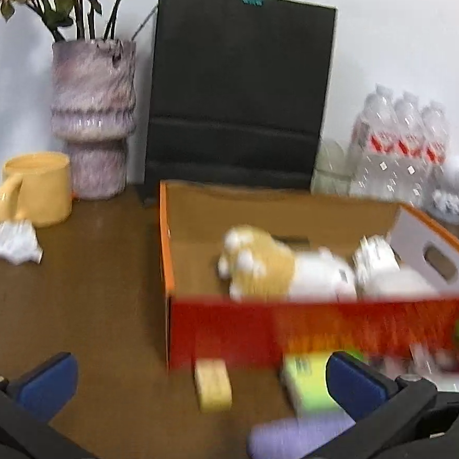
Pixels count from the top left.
Prompt: In a list sorted by increasing x-coordinate, would an object exactly at the image centre come after or before the yellow mug? Answer in JSON.
Response: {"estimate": "after"}

Prompt: If a gripper meant to grasp the leftmost of the yellow mug or the yellow block seen at <211, 372> in the image slipped onto the other one, which did it end up grasping? Answer in JSON.
Response: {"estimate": "the yellow block"}

Prompt: If the yellow mug and the yellow block seen at <211, 372> swapped places, would the yellow mug end up closer to the camera than it is now? Answer in JSON.
Response: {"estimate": "yes"}

Prompt: Looking from the bottom of the picture upward, is the yellow mug seen later than the yellow block seen at <211, 372>? Answer in JSON.
Response: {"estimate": "yes"}

